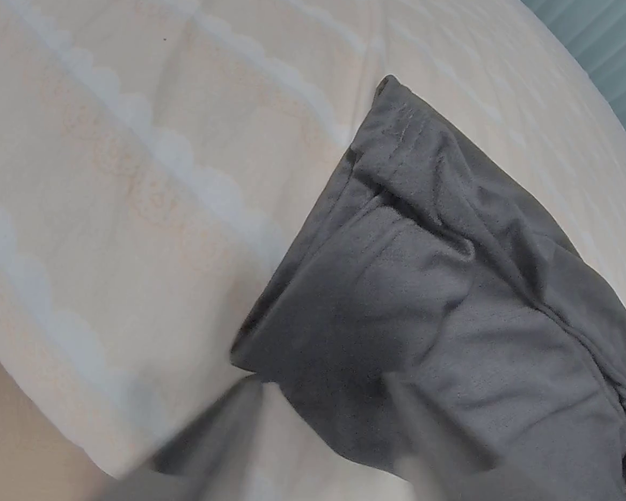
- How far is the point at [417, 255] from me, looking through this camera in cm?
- 13.2 centimetres
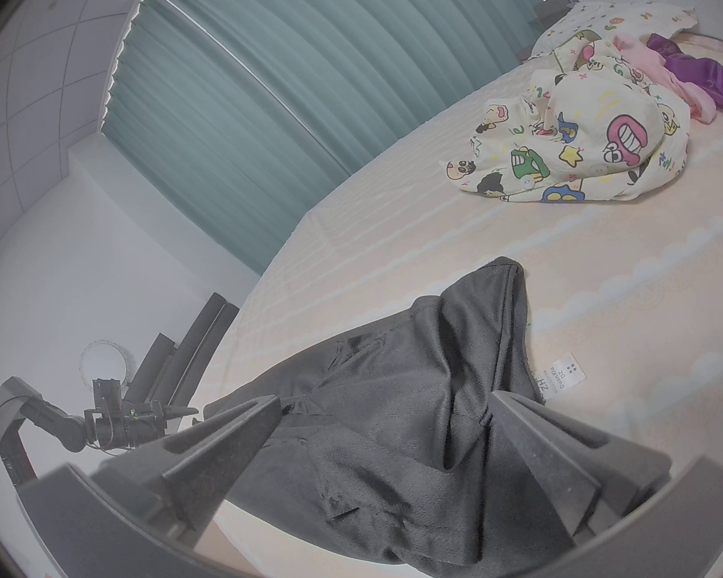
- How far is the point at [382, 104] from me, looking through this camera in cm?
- 117.2 centimetres
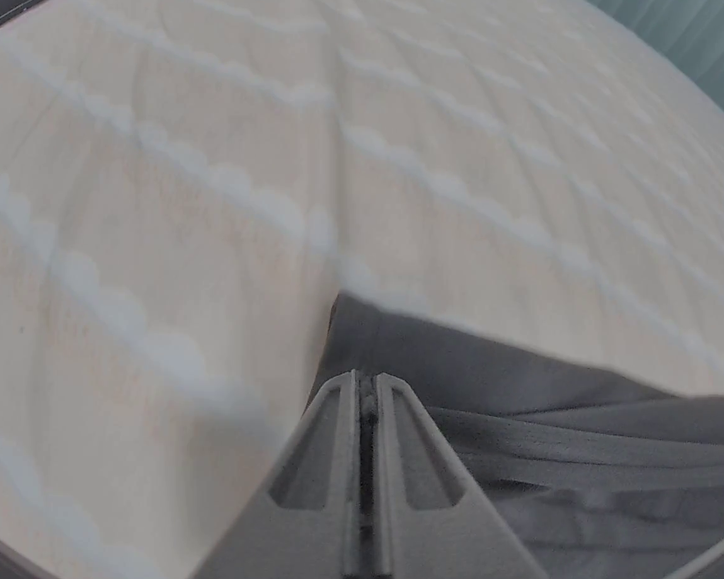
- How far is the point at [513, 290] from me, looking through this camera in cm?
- 16.1 centimetres
